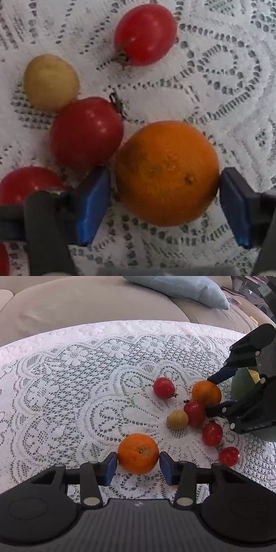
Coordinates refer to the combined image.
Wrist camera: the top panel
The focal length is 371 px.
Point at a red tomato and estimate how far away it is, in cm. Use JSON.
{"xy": [86, 133], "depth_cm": 15.4}
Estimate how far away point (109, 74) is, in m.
0.19
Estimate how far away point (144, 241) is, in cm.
17.4
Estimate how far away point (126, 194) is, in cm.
13.8
